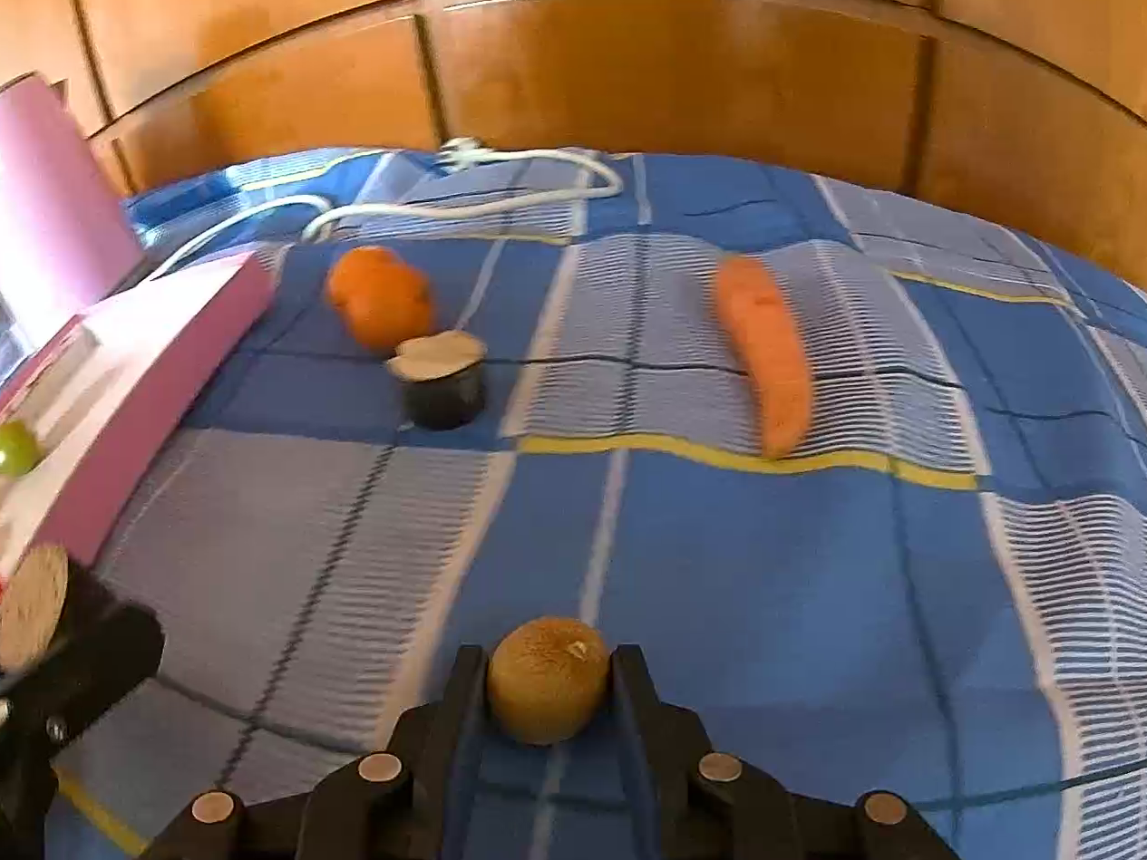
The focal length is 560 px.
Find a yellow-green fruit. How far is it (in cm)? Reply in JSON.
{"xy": [551, 666], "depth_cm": 10.9}
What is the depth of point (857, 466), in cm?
16.3
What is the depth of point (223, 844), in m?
0.058
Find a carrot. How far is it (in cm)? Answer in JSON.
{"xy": [753, 311], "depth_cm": 19.0}
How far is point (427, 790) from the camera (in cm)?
7.5
